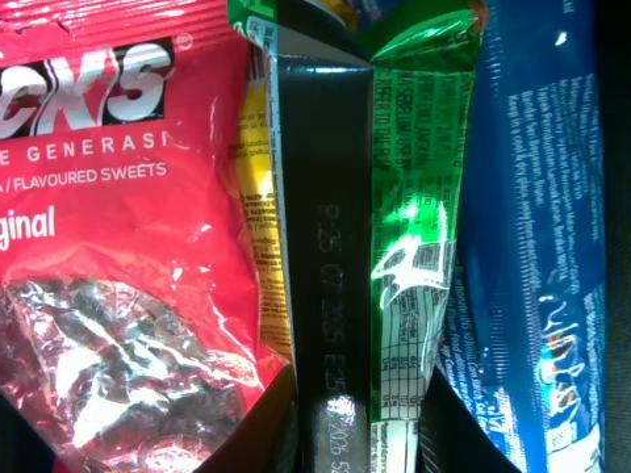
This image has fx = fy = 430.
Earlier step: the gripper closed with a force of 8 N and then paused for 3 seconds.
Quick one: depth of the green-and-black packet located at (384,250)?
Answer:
Approximately 0.066 m
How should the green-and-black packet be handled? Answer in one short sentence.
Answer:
Grip it gently so that the wrapper doesn't tear and the contents aren't crushed.
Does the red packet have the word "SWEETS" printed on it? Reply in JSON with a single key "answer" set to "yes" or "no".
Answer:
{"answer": "yes"}
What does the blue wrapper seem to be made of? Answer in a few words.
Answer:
Thin, shiny plastic film
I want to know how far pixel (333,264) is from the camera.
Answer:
Approximately 0.067 m
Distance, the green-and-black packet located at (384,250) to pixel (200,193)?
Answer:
Approximately 0.058 m
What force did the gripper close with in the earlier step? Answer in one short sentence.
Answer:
The gripper closed with a force of 8 N.
